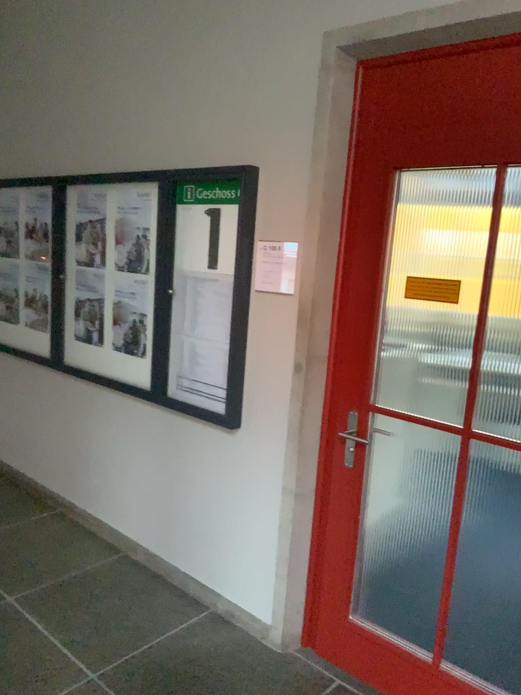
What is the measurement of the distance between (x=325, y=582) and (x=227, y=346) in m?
1.07

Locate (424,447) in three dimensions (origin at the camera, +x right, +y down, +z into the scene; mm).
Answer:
(590, 360, 2115)

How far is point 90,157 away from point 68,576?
220 cm

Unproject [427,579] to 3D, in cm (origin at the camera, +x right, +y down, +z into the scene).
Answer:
(60, 84, 213)

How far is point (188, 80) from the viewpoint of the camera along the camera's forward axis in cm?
267

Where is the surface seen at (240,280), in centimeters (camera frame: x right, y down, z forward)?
(-9, -29, 252)

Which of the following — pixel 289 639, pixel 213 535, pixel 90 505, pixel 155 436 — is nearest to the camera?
pixel 289 639

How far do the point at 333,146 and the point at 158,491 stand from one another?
1.89 metres

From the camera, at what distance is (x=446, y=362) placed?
201 cm

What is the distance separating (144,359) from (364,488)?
4.34 feet

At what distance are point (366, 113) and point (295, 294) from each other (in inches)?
28.5

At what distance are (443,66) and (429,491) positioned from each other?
1.46 meters

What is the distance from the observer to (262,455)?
253 cm

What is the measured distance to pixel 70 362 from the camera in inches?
136

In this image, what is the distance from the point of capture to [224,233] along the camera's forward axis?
258cm

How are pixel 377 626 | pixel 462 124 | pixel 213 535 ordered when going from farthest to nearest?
pixel 213 535 > pixel 377 626 > pixel 462 124

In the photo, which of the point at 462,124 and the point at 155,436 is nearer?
the point at 462,124

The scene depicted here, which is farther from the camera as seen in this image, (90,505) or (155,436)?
(90,505)

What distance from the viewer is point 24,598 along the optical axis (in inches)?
106

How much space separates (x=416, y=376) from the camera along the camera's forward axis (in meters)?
2.12

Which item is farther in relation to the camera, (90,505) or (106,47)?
(90,505)

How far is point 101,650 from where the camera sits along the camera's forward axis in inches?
94.5

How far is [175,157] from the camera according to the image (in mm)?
2766
